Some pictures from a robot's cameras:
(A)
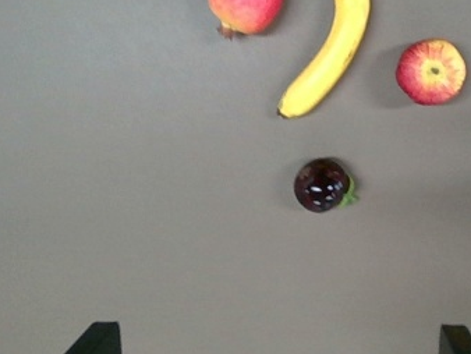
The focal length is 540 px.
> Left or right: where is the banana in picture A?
Right
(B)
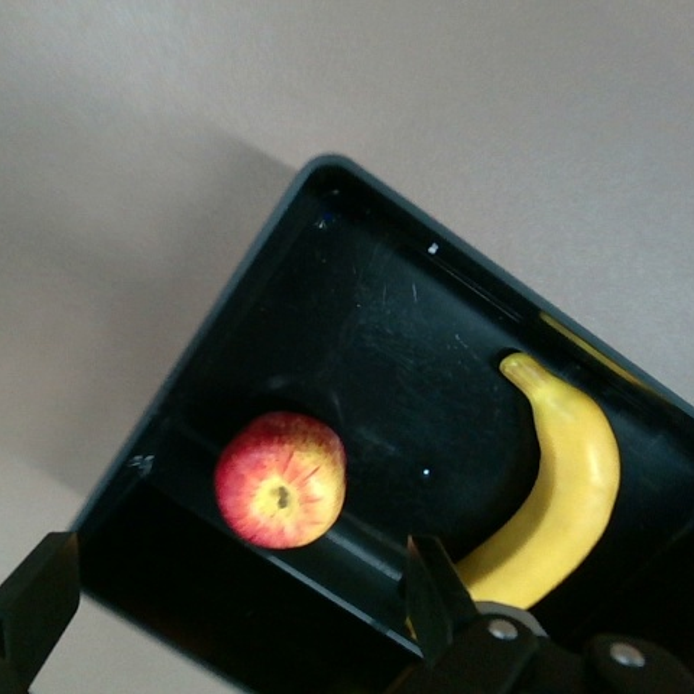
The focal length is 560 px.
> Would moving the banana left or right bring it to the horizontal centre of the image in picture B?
Left
